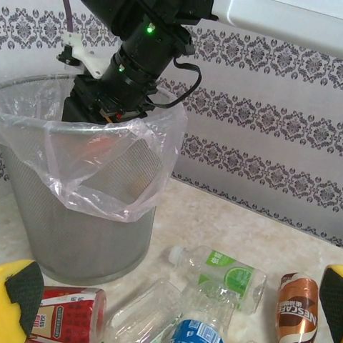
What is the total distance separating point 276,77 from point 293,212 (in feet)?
1.09

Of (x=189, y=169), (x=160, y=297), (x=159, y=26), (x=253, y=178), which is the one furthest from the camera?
(x=189, y=169)

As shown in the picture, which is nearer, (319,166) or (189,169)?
(319,166)

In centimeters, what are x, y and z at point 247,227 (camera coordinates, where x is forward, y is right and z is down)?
(62.0, 16.9, 12.5)

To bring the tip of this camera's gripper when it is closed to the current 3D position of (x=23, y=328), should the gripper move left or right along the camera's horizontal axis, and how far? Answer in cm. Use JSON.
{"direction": "left", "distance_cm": 4.8}

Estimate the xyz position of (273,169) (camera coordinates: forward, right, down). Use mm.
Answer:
(688, 252, -4)

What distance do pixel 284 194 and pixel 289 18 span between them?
524 mm

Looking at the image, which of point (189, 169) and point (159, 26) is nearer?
point (159, 26)

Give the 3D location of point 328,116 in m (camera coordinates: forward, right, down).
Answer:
(0.579, 0.330, -0.116)

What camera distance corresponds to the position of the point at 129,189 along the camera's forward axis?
35.7cm

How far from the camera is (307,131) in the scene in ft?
2.01

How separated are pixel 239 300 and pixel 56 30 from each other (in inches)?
25.07

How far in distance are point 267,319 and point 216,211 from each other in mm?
274

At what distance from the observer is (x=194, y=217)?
24.92 inches

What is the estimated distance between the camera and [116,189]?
1.142ft

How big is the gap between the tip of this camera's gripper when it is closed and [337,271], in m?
0.05

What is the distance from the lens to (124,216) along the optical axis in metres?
0.37

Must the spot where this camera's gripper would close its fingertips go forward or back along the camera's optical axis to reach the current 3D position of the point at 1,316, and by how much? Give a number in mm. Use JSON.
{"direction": "back", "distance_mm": 19}

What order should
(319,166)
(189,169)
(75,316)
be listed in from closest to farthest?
(75,316) → (319,166) → (189,169)

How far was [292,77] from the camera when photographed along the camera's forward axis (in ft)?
1.93

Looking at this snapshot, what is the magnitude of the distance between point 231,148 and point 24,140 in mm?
531

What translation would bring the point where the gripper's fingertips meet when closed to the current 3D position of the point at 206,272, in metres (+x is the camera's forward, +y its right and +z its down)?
(0.346, 0.051, 0.123)

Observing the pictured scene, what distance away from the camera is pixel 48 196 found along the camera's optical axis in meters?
0.35

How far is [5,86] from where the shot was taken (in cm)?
41.0

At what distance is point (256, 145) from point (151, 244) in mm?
352

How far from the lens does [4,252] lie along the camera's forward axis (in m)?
0.49

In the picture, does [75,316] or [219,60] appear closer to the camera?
[75,316]
